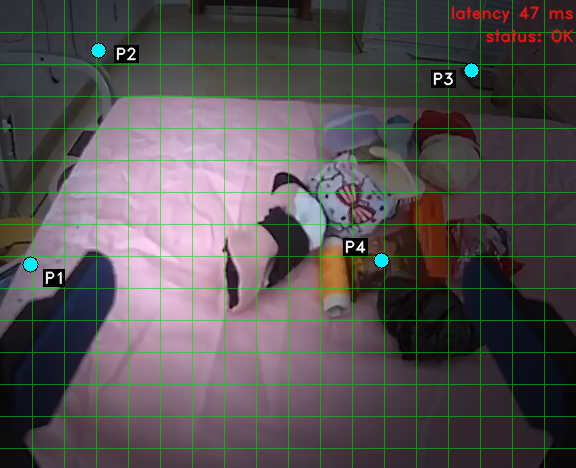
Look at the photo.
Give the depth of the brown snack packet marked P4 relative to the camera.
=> 264 mm.
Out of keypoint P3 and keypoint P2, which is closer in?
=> Keypoint P2.
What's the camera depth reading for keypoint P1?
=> 262 mm.
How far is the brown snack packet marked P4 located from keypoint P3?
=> 2547 mm.
